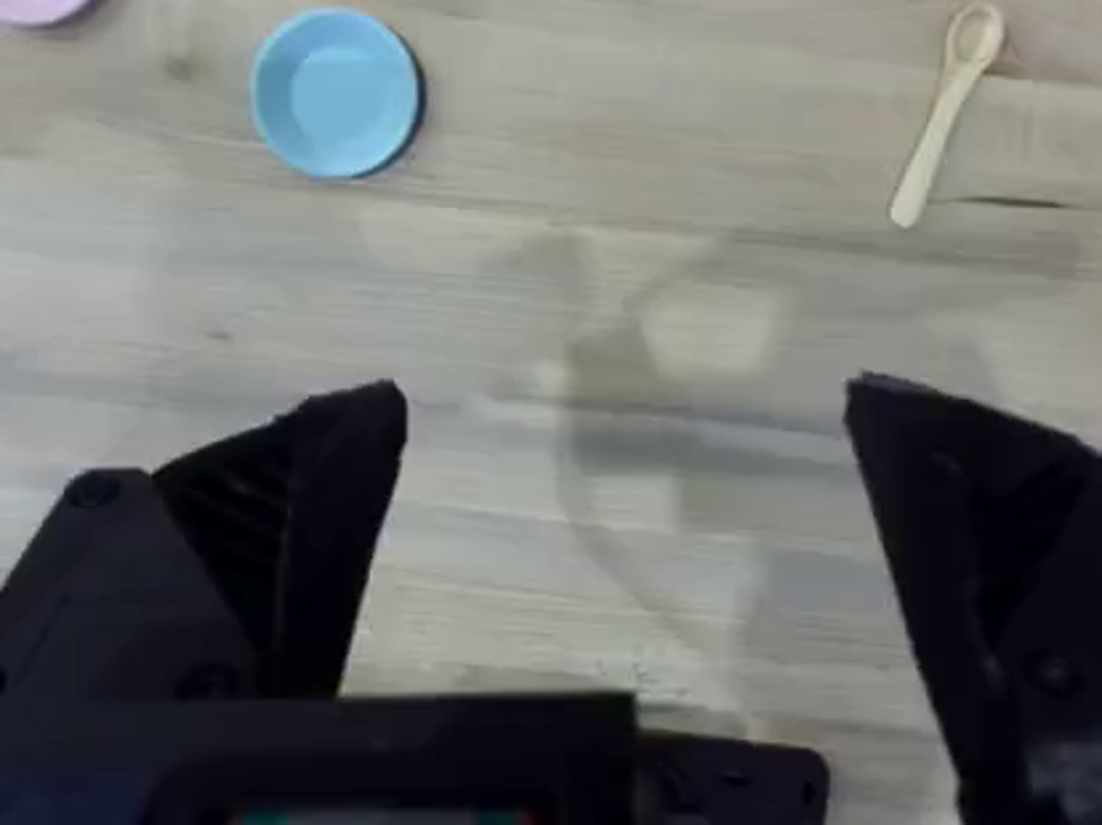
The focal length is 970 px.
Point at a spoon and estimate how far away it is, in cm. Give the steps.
Location: (946, 113)
Endpoints: (889, 215), (992, 2)
Apparent size = sqrt((992 - 889)**2 + (215 - 2)**2) = 237 px
Physical size ~ 11.1 cm
Depth = focal length * physical size / apparent size = 970 * 11.1 / 237 = 45.4 cm
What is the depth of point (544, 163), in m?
0.47
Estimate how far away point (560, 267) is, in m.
0.47
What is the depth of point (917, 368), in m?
0.47
